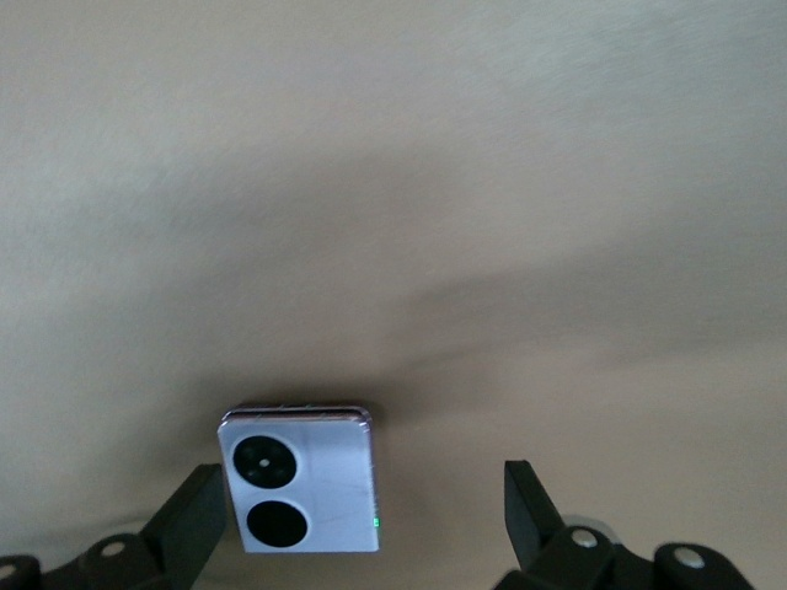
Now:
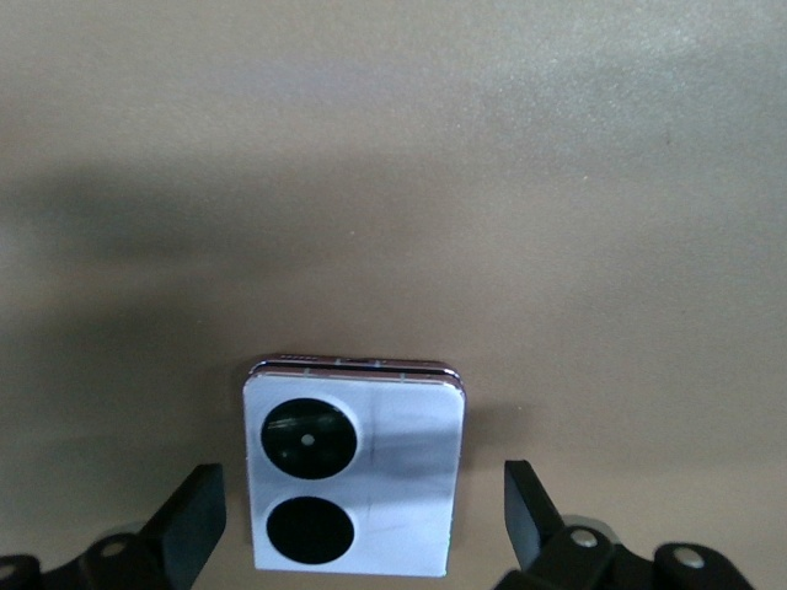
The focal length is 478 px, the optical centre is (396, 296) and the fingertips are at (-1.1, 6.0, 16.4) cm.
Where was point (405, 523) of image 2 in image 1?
[341, 515]
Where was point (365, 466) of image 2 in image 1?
[306, 478]
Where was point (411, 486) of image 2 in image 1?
[340, 489]
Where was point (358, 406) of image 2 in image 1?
[294, 439]
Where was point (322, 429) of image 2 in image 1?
[273, 455]
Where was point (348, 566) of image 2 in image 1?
[307, 547]
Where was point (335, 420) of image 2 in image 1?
[280, 449]
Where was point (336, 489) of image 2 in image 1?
[289, 494]
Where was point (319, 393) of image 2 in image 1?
[267, 432]
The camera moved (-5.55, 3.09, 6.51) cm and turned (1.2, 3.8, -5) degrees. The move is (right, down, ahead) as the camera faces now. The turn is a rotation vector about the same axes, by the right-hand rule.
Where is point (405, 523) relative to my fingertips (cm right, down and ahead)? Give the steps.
In image 1: (341, 515)
Lens distortion: small
Corrected for the turn = (341, 515) rotated by (-1.2, -3.8, 5) degrees = (288, 523)
Disparity in x = 288 - 405 = -117 px
Pixels from centre = 288 - 396 = -108 px
Depth = (focal length · move right - pixels from centre · move ahead) / disparity = (478 · (-5.55) - (-108) · 6.51) / (-117) = (-2652.9 - (-703.08)) / (-117) = -1949.82 / (-117) = 16.7 cm
Right of the camera = (x - centre x) · depth / focal length = (405 - 396) · 16.7 / 478 = 0.3 cm
Down from the camera = (y - centre y) · depth / focal length = (523 - 296) · 16.7 / 478 = 7.9 cm
From the fingertips = (right, down, depth) - fingertips = (0.3, 7.9, 16.7) - (-1.1, 6.0, 16.4) = (1.4, 1.9, 0.3) cm
Between the fingers? no
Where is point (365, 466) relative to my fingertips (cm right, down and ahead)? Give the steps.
In image 1: (306, 478)
Lens distortion: small
Corrected for the turn = (306, 478) rotated by (-1.2, -3.8, 5) degrees = (255, 482)
Disparity in x = 255 - 365 = -110 px
Pixels from centre = 255 - 396 = -141 px
Depth = (focal length · move right - pixels from centre · move ahead) / disparity = (478 · (-5.55) - (-141) · 6.51) / (-110) = (-2652.9 - (-917.91)) / (-110) = -1734.99 / (-110) = 15.8 cm
Right of the camera = (x - centre x) · depth / focal length = (365 - 396) · 15.8 / 478 = -1.0 cm
Down from the camera = (y - centre y) · depth / focal length = (466 - 296) · 15.8 / 478 = 5.6 cm
From the fingertips = (right, down, depth) - fingertips = (-1.0, 5.6, 15.8) - (-1.1, 6.0, 16.4) = (0.1, -0.4, -0.6) cm
Between the fingers? yes
